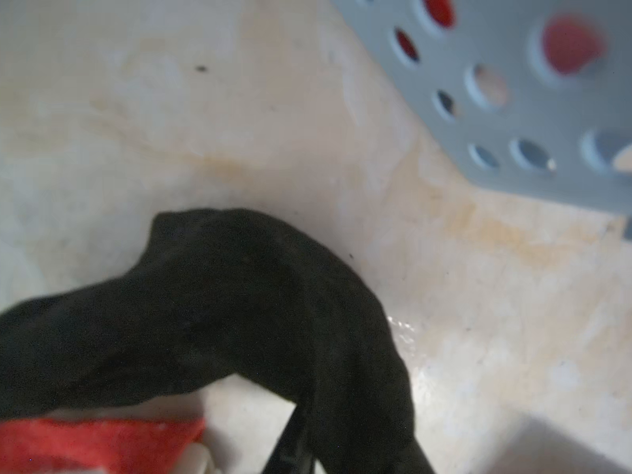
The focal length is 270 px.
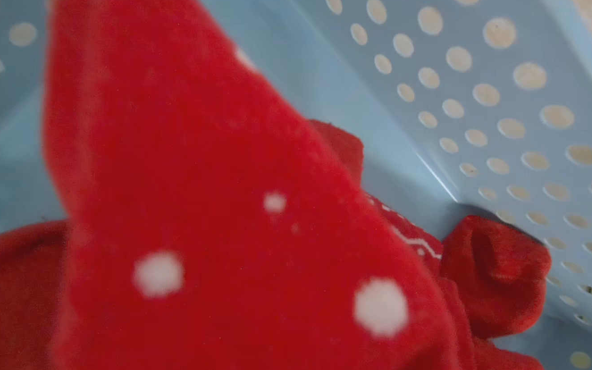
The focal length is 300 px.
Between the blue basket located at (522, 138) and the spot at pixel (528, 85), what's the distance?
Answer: 2.0 centimetres
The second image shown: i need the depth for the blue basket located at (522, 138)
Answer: 9.6 centimetres
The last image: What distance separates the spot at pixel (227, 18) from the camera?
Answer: 13.0 centimetres
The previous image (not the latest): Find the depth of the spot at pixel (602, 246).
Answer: 9.1 centimetres
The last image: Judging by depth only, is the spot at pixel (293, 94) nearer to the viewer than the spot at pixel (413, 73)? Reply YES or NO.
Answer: NO
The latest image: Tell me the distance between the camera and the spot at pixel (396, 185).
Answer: 14.5 centimetres
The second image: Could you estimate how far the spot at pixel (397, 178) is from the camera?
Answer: 14.5 centimetres
